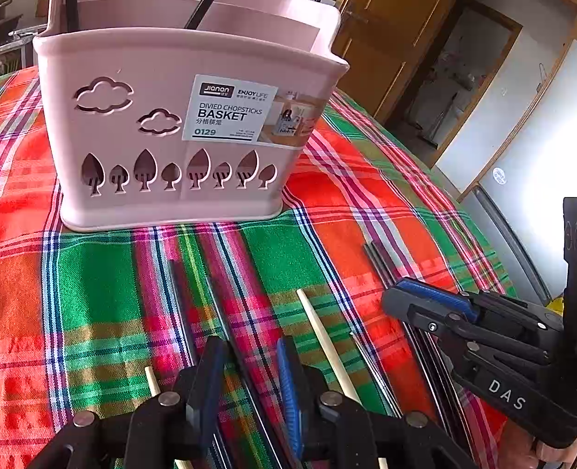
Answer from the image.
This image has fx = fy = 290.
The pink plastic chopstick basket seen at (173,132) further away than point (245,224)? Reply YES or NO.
NO

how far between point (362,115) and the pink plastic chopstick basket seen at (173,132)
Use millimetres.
~403 millimetres

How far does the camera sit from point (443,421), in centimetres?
~13.5 centimetres

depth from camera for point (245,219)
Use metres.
~0.178 metres

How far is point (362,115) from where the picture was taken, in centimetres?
~44.3 centimetres

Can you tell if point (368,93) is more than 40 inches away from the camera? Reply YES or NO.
YES

